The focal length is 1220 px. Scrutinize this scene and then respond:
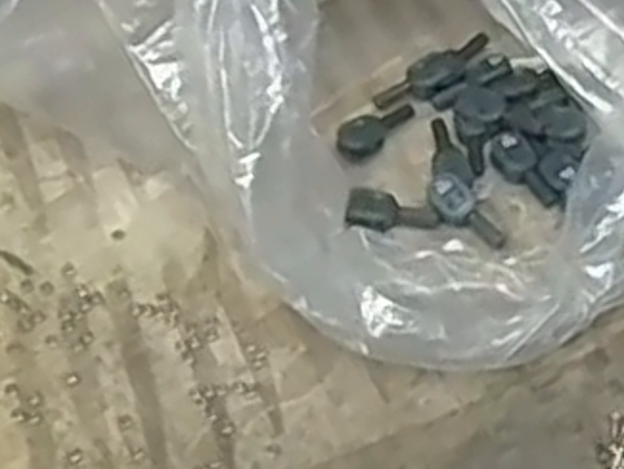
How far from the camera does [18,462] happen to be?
401 mm

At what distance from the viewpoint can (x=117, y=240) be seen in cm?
45.0

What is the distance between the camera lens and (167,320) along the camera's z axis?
427 mm

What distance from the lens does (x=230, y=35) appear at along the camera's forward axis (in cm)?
39.2

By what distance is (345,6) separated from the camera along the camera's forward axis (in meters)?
0.515

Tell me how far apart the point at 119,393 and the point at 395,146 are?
0.458 feet

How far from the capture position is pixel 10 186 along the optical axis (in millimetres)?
469

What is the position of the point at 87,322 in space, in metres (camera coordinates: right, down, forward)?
(-0.077, 0.031, 0.430)

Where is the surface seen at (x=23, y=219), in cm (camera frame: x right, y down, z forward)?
(-10.4, -0.5, 46.1)

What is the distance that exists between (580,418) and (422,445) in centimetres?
5.3

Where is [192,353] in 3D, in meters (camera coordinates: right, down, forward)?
(-0.040, 0.040, 0.419)

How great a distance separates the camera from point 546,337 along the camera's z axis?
388 millimetres

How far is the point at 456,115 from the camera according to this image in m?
0.466

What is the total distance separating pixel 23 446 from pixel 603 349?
19.4 cm

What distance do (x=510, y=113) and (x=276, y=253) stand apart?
122 mm

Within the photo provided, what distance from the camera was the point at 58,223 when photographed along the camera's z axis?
0.459 m

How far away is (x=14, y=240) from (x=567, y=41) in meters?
0.218
